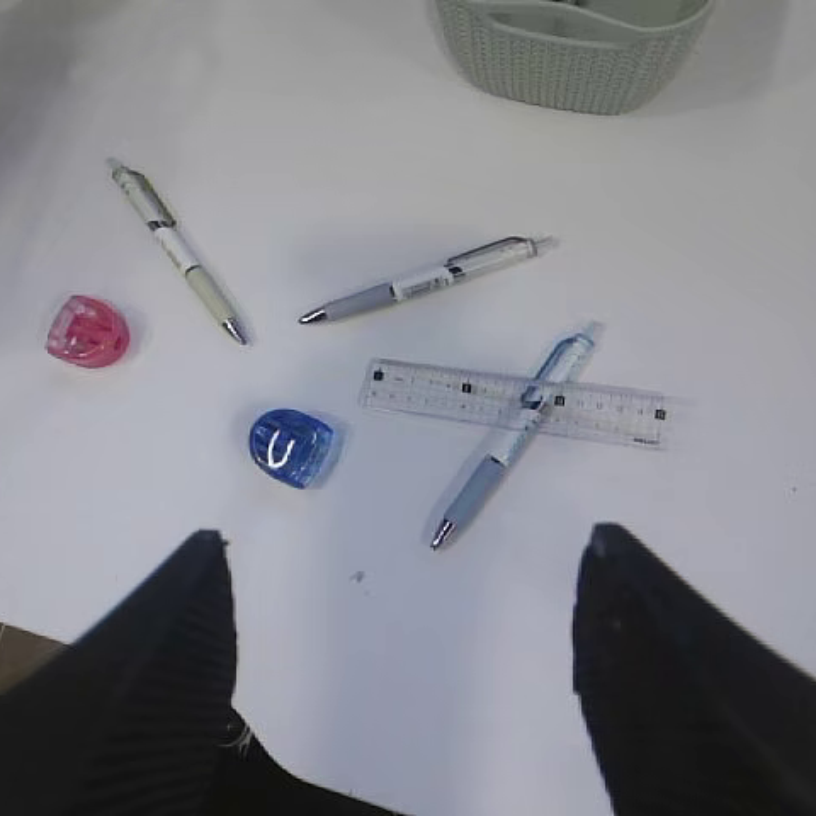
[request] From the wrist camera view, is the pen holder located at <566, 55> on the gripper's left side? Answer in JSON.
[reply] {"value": false}
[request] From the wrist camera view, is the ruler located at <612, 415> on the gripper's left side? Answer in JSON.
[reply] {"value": false}
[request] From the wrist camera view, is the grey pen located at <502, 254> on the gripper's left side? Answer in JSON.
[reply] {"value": false}
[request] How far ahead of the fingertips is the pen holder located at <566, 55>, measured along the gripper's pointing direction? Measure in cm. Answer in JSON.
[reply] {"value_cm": 36.1}
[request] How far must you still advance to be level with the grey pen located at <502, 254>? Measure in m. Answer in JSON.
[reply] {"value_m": 0.349}
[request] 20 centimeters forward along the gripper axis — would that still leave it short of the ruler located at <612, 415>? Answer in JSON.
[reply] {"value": true}
